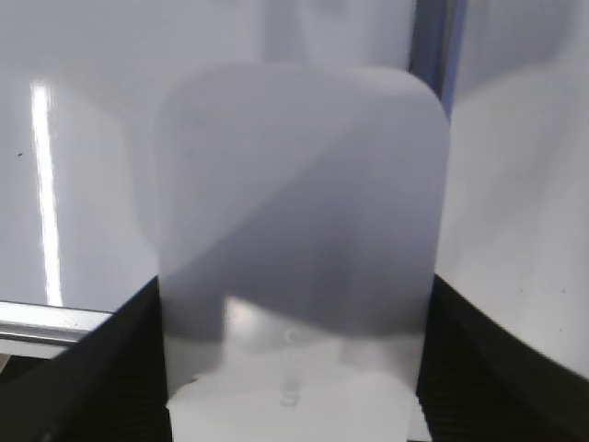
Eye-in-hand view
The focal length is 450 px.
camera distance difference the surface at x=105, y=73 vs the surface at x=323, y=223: 83 mm
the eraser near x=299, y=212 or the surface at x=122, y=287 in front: The eraser near x=299, y=212
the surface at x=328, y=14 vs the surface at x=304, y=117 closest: The surface at x=304, y=117
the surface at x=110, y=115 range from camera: 193 mm
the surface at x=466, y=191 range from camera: 194 mm
